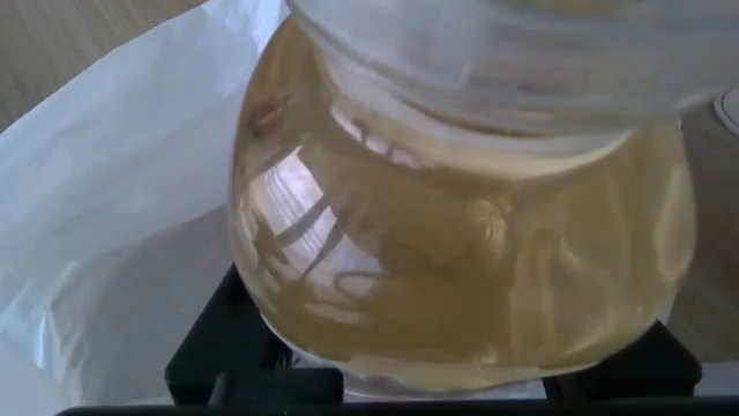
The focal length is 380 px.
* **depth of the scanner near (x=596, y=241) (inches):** scanner not visible
* **camera depth of the point at (x=113, y=221) (inches):** 6.8
* **bag position in the image:** (x=116, y=173)
